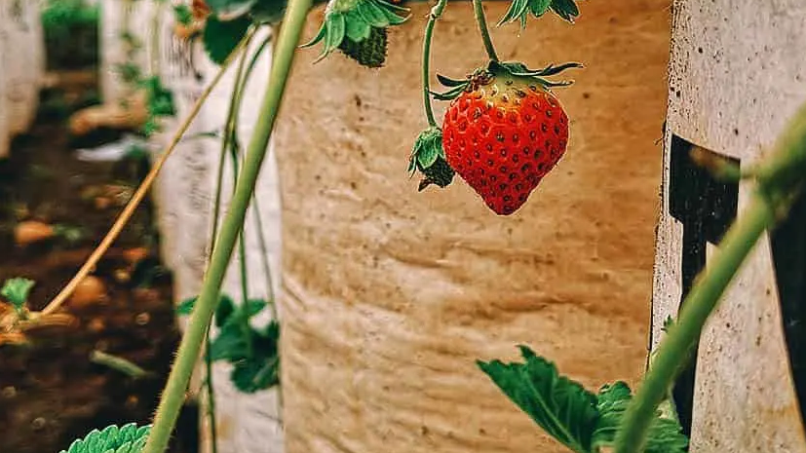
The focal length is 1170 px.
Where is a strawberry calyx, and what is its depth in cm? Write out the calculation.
Location: (507, 73)
Opposite edges: (432, 95), (580, 65)
Size in the image = sqrt((580 - 432)^2 + (95 - 65)^2) = 151 px
Real size: about 3.5 cm
Depth = focal length * real size / size in the image = 1170 * 3.5 / 151 = 27.1 cm
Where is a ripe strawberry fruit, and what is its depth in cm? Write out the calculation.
Location: (505, 134)
Opposite edges: (496, 212), (512, 64)
Size in the image = sqrt((512 - 496)^2 + (212 - 64)^2) = 149 px
Real size: about 3.4 cm
Depth = focal length * real size / size in the image = 1170 * 3.4 / 149 = 26.7 cm
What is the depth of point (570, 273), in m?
0.353
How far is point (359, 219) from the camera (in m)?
0.397
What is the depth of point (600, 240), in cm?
34.8
